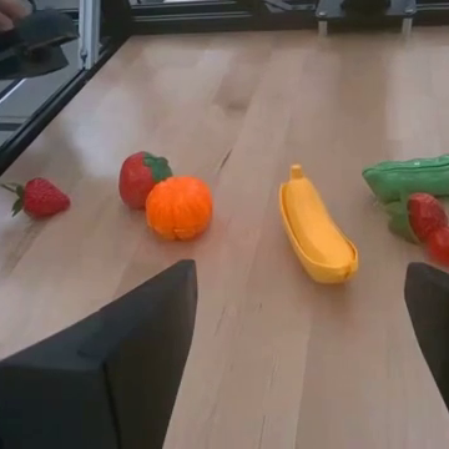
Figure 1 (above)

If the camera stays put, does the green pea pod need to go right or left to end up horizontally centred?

Left.

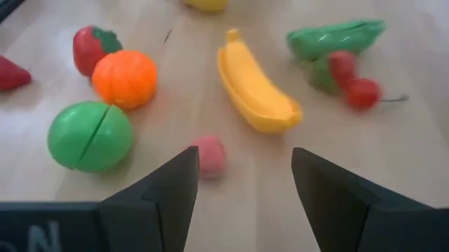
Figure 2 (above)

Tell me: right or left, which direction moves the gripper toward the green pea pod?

Right.

